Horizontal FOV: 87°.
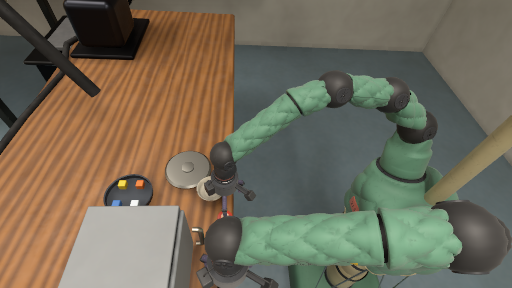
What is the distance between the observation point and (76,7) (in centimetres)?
142.4

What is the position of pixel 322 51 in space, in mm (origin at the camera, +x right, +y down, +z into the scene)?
(874, -1216, 3574)

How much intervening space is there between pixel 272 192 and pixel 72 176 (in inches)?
55.51

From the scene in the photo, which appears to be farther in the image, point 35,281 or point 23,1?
point 23,1

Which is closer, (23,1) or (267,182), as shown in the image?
(267,182)

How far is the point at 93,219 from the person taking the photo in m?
0.705

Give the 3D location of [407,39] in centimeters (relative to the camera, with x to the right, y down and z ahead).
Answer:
(200.3, -138.2, 359.5)

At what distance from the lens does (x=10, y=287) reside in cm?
83.6

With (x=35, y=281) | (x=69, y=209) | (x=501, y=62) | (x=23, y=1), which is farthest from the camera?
(x=23, y=1)

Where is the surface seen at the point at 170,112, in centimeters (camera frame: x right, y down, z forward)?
(-42.9, -15.8, 136.3)

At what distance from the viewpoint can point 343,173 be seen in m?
2.342

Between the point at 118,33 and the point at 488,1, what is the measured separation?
11.431ft

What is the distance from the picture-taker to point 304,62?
338.1 cm

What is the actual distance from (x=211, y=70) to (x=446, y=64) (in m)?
3.144

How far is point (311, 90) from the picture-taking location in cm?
69.1

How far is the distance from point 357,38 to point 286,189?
245.6 cm

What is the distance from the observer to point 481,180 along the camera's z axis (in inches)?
94.42

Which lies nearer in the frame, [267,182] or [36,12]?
[267,182]

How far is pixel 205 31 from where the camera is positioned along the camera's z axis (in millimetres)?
1889

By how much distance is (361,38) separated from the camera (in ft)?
11.656

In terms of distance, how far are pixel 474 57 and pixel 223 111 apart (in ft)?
10.006

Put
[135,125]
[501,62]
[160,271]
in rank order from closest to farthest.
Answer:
[160,271]
[135,125]
[501,62]

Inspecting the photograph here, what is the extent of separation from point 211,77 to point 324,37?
2.470 metres
